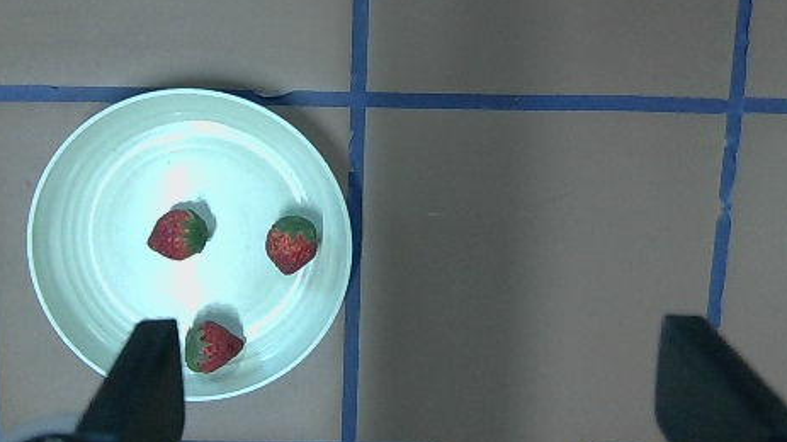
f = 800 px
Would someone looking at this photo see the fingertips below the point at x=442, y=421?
No.

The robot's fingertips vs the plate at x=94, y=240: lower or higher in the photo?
The robot's fingertips are lower in the photo.

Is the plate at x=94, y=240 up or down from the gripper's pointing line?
For pointing at the plate at x=94, y=240, the required vertical shift in gripper coordinates is down.

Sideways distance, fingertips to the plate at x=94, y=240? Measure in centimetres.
18.6 cm to the left to line up with the plate at x=94, y=240.

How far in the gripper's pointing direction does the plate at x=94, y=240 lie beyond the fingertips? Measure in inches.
12.8 in ahead.

